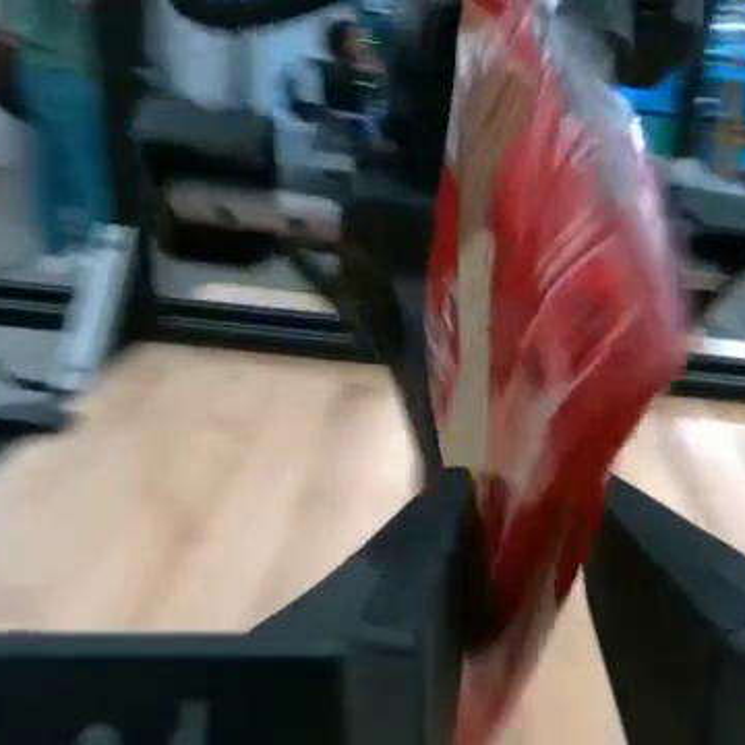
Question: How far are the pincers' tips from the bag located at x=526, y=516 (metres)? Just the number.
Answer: 0.022

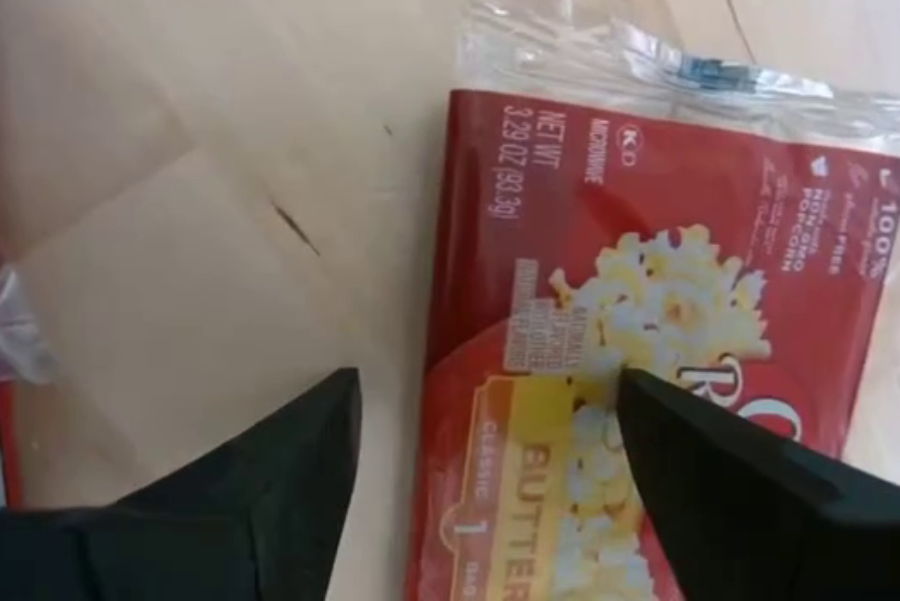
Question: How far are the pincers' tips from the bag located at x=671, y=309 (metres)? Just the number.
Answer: 0.037

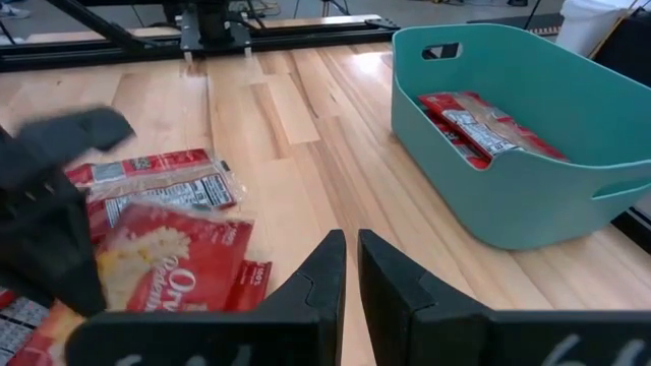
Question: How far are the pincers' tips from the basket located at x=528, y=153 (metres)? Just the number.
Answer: 0.178

